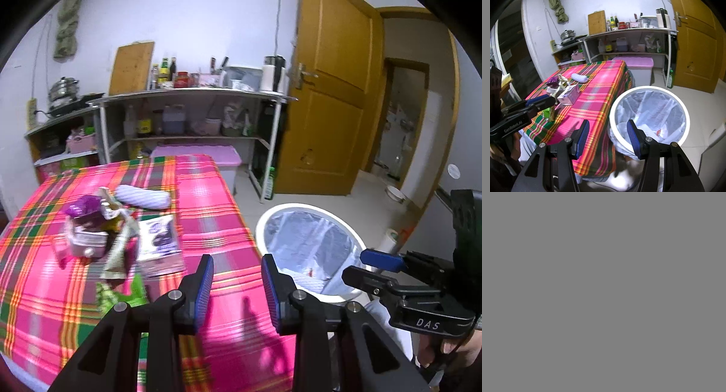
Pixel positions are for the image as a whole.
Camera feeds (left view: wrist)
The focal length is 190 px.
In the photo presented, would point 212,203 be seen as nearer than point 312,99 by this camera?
Yes

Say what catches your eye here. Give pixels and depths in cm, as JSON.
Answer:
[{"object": "tablecloth", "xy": [211, 211], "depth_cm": 31.7}]

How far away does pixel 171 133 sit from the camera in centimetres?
115.2

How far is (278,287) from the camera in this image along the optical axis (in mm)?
86

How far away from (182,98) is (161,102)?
164 mm

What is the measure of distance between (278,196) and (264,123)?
562 millimetres

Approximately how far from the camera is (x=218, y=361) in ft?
0.42

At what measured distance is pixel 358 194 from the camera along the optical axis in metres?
1.65

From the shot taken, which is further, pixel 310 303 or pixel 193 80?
pixel 193 80

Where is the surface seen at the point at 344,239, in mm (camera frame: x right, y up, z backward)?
(246, -67, -376)

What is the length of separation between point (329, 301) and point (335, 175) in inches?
56.85

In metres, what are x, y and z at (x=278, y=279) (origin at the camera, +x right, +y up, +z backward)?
(0.021, -0.036, -0.092)

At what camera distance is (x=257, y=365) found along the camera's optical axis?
0.420ft

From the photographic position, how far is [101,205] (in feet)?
0.65

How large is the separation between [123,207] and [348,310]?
35.8cm

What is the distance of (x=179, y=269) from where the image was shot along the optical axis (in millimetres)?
206

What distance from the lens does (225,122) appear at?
1.18m

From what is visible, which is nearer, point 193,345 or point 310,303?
point 310,303
